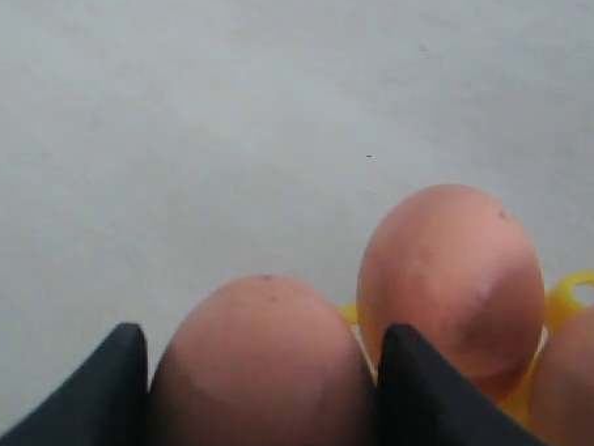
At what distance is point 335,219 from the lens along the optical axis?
25.2 cm

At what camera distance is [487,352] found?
5.48 inches

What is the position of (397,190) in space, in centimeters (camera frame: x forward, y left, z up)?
(25.9, -4.0, 1.3)

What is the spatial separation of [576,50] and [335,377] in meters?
0.261

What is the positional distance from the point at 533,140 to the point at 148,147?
17.1cm

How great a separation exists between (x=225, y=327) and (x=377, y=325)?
53 millimetres

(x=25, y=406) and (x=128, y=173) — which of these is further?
(x=128, y=173)

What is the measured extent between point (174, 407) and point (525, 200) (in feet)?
0.591

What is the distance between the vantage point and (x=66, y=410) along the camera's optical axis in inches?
3.33

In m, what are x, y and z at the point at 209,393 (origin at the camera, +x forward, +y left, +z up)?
(0.099, 0.013, -0.026)

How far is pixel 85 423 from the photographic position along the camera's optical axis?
8.2cm

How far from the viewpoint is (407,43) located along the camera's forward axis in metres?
0.333

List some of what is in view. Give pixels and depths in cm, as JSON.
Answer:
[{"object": "brown egg", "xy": [259, 424], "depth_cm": 9.6}]

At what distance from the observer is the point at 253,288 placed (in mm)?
115

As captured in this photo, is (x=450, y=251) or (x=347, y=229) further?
(x=347, y=229)

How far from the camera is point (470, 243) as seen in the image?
5.53 inches

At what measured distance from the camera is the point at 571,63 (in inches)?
11.82

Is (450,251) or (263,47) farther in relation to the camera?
(263,47)
